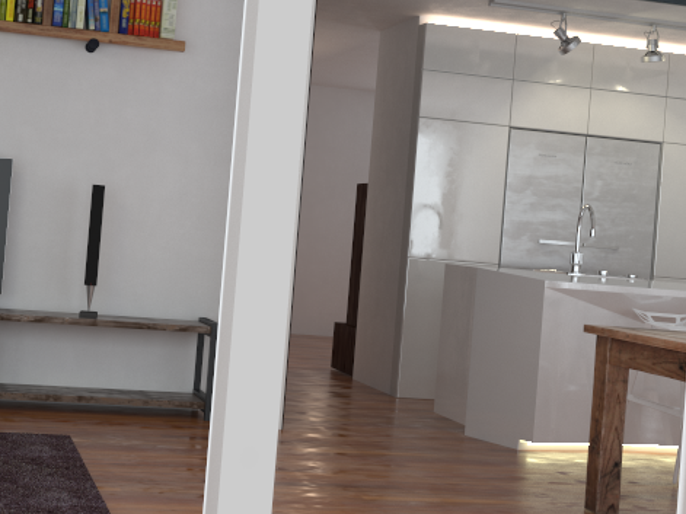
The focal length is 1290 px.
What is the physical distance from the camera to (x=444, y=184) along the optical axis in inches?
334

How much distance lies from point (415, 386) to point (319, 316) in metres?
4.65

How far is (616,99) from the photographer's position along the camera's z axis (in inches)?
347

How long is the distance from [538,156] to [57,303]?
3497 mm

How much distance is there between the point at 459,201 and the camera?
8514 mm

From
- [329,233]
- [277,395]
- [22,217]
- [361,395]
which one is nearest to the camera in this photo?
[277,395]

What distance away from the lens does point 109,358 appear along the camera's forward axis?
6.91 metres

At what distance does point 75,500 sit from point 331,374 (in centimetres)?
507

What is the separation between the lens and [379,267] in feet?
29.3

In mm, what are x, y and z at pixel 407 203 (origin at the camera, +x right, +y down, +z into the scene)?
(416, -355, 8505)

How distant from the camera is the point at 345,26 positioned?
9198 mm

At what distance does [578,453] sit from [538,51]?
119 inches

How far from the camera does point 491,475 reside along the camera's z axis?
5.87m

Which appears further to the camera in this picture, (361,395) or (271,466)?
(361,395)

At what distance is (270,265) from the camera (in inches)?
79.5

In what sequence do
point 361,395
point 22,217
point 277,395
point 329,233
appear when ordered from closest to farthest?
point 277,395 → point 22,217 → point 361,395 → point 329,233

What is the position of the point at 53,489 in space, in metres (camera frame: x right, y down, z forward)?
(-1.04, 0.83, 4.60)

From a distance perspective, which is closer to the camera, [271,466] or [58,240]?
[271,466]

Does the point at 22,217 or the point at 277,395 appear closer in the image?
the point at 277,395

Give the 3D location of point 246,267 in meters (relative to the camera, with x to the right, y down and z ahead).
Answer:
(-0.15, 0.02, 2.01)

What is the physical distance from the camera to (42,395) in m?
6.47

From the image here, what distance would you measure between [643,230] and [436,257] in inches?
59.2

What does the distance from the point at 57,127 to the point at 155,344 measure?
1.28 meters
